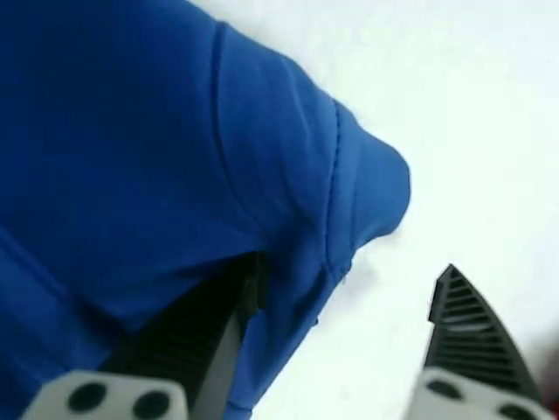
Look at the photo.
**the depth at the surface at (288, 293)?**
Depth: 0.132 m.

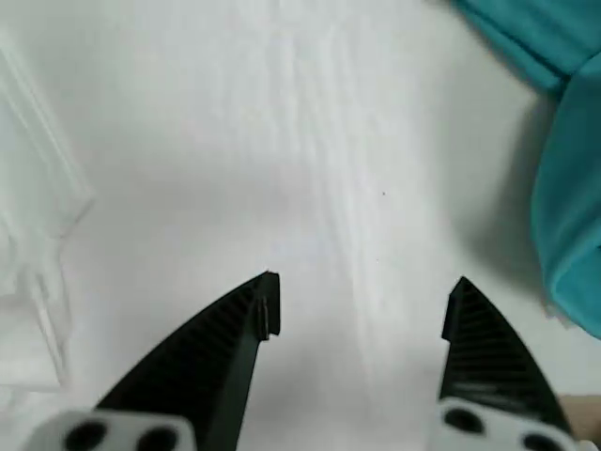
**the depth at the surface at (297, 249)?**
Depth: 0.200 m.

